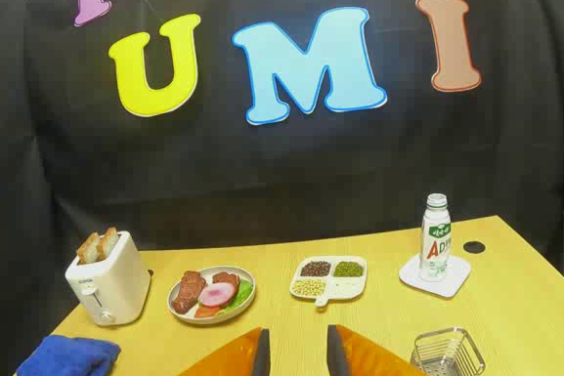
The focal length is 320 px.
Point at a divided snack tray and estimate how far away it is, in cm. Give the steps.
Position in the image: (343, 286)
Opposite edges: (290, 281), (366, 281)
Apparent size = 366 − 290 = 76 px
Actual size ≈ 16.2 cm
Distance from the camera = focal length × actual size ÷ apparent size = 320 × 16.2 ÷ 76 = 68.2 cm
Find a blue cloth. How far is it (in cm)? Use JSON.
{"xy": [65, 369], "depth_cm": 36.3}
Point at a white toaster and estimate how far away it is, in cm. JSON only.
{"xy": [108, 281], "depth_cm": 55.2}
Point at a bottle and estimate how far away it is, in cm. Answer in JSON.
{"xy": [434, 230], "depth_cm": 56.2}
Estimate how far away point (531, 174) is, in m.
0.765
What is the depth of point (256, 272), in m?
0.755
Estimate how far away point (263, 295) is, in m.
0.659
